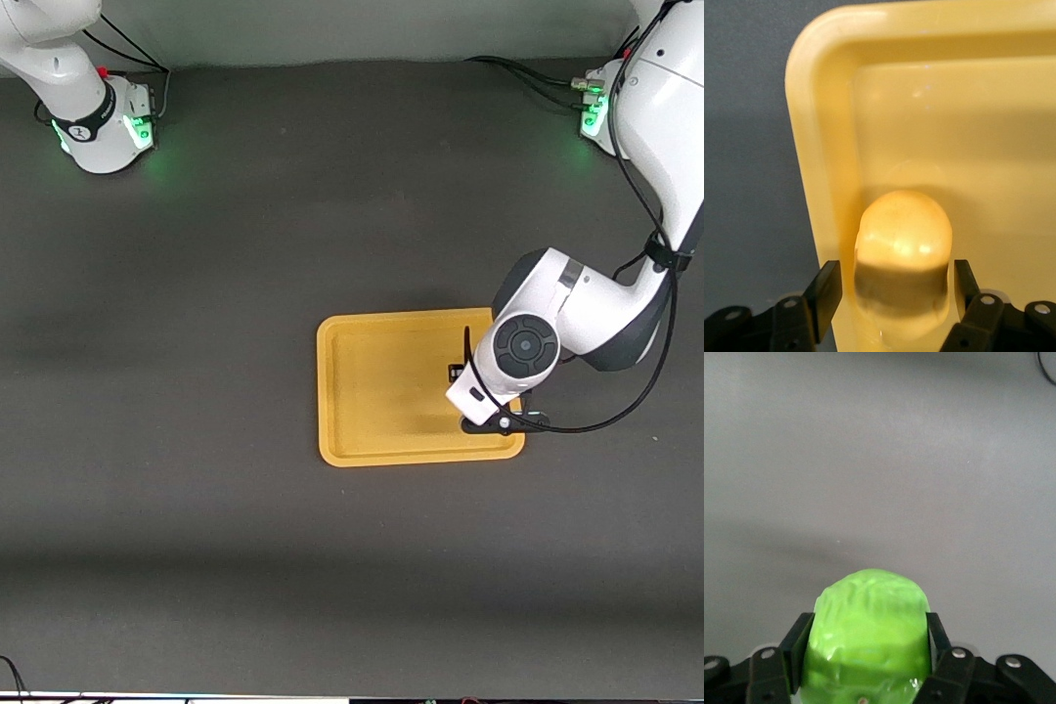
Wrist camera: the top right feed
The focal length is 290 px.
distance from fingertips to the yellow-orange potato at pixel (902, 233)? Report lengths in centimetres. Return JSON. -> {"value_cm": 4.4}
